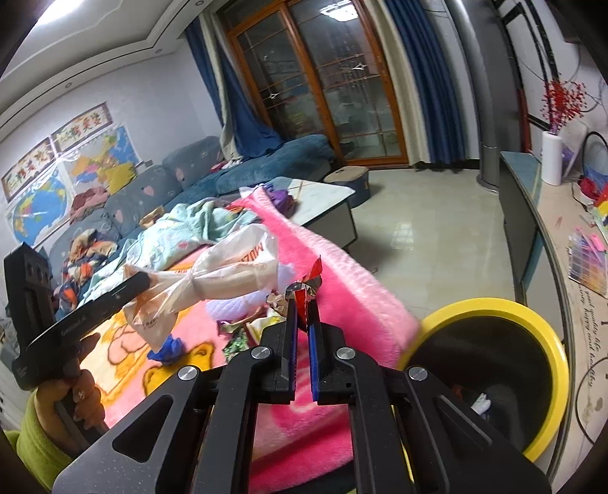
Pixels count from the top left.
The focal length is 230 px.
Input: Point (x=124, y=181) — depth?
Output: 2134 mm
Input: Point (x=455, y=254) — depth?
Output: 1004 mm
Input: Point (x=345, y=183) — depth?
Output: 1582 mm
